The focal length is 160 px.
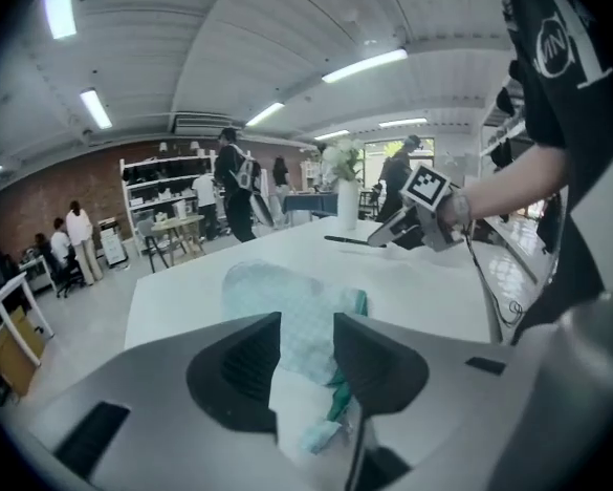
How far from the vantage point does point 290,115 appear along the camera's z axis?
3494mm

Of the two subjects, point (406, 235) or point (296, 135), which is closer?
point (406, 235)

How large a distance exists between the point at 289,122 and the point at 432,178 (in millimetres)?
5096

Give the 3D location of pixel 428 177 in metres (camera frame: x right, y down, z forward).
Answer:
(0.202, -0.111, 0.211)

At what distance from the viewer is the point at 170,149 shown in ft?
8.381

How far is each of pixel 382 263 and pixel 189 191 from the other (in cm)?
405.6

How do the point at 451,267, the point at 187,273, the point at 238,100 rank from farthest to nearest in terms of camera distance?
the point at 238,100, the point at 187,273, the point at 451,267

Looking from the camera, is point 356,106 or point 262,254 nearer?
point 262,254

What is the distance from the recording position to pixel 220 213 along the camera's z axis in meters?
3.293

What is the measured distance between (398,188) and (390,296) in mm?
892

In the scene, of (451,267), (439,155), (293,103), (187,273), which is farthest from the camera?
(439,155)

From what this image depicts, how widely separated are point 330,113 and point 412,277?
4834 millimetres

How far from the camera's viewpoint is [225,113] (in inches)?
110.94

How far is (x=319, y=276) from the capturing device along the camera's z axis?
307 millimetres

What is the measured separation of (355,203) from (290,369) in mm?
520

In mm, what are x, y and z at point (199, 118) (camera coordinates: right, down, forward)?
(-2361, -2765, 2481)

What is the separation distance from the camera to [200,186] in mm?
2780

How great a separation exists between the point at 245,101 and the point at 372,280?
407.8 centimetres

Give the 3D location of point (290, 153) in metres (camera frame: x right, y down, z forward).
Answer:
(-0.558, -3.213, 5.037)

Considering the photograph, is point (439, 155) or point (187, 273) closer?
point (187, 273)

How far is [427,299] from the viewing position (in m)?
0.210

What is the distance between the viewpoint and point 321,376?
11.4 cm

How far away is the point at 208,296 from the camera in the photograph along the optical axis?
260 millimetres
